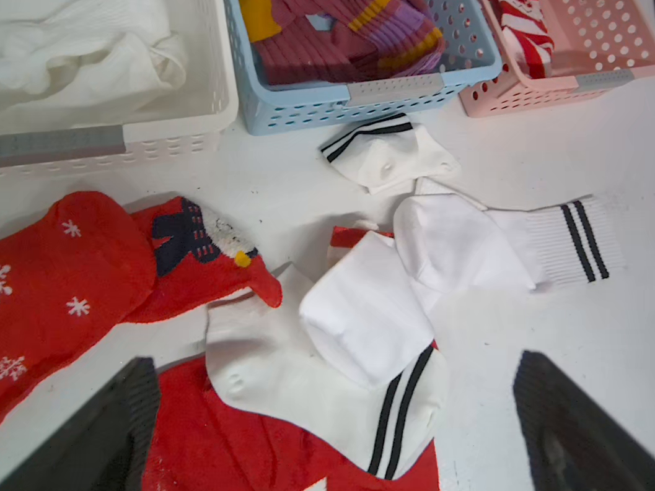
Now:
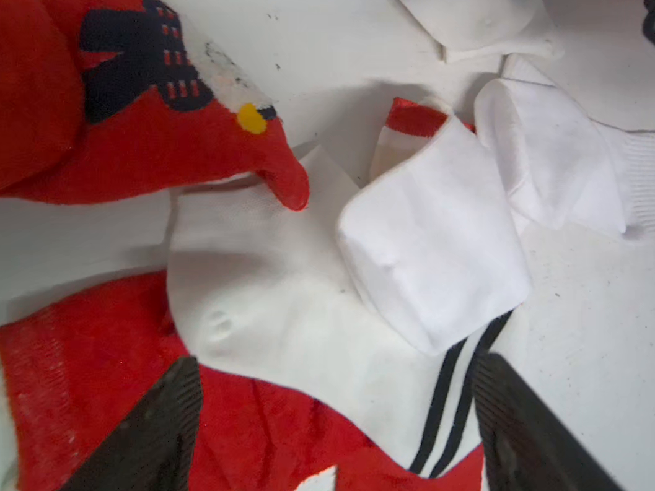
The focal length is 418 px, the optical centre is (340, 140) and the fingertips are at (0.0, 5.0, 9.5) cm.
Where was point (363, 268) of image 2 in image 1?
[317, 338]
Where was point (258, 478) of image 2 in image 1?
[269, 482]
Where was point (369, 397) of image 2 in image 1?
[337, 424]
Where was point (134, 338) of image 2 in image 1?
[190, 397]
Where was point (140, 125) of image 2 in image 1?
[185, 273]
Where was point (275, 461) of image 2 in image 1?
[279, 470]
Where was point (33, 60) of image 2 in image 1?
[131, 250]
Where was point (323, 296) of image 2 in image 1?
[300, 359]
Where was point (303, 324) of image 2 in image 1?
[288, 378]
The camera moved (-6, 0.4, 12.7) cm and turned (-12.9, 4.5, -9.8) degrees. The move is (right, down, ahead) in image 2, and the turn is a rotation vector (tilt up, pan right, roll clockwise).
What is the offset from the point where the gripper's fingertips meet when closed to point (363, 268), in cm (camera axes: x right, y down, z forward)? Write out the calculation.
Same point in image 1: (317, 338)
Lens distortion: small
Corrected for the turn = (317, 338) rotated by (12.9, -4.5, 9.8) degrees = (263, 225)
Disparity in x = 263 - 363 = -100 px
Pixels from centre = 263 - 340 = -77 px
Depth = (focal length * move right - pixels from centre * move ahead) / disparity = (418 * (-6) - (-77) * 12.7) / (-100) = (-2508 - (-977.9)) / (-100) = -1530.1 / (-100) = 15.3 cm
Right of the camera ≈ 0.9 cm
Down from the camera ≈ 4.4 cm
Offset = (right, down, depth) - fingertips = (0.9, 4.4, 15.3) - (0.0, 5.0, 9.5) = (0.9, -0.6, 5.8) cm
Between the fingers? no
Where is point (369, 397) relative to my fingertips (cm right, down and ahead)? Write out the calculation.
Same point in image 1: (337, 424)
Lens distortion: small
Corrected for the turn = (337, 424) rotated by (12.9, -4.5, 9.8) degrees = (270, 298)
Disparity in x = 270 - 369 = -99 px
Pixels from centre = 270 - 340 = -70 px
Depth = (focal length * move right - pixels from centre * move ahead) / disparity = (418 * (-6) - (-70) * 12.7) / (-99) = (-2508 - (-889)) / (-99) = -1619 / (-99) = 16.4 cm
Right of the camera ≈ 1.2 cm
Down from the camera ≈ 9.4 cm
Offset = (right, down, depth) - fingertips = (1.2, 9.4, 16.4) - (0.0, 5.0, 9.5) = (1.2, 4.4, 6.9) cm
Between the fingers? no
